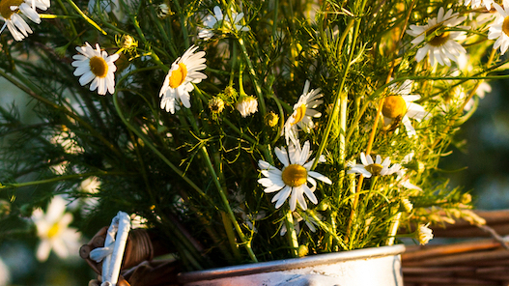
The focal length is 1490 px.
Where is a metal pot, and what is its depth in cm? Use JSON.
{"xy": [307, 280], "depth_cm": 67.7}
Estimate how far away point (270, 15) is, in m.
0.706
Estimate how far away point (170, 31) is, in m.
0.691
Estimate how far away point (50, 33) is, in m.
0.738
